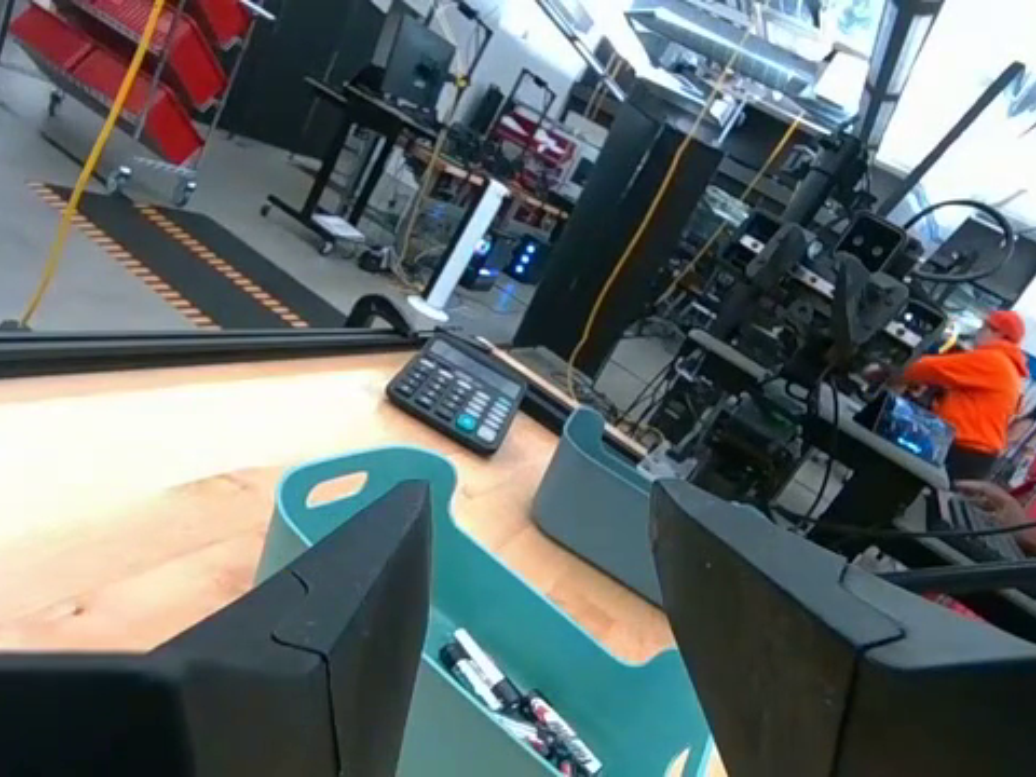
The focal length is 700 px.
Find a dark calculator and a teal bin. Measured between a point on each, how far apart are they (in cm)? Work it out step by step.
Dark calculator: pixel (452, 387), depth ≈ 69.5 cm
Teal bin: pixel (629, 704), depth ≈ 35.2 cm
Offset across the image ≈ 19.4 cm
Depth offset = 69.5 − 35.2 = 34.3 cm
Distance = √(offset across the image² + depth offset²) = √(19.4² + 34.3²) = 39.4 cm
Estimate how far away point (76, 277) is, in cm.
246.3
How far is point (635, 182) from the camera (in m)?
4.29
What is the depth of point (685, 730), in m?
0.32
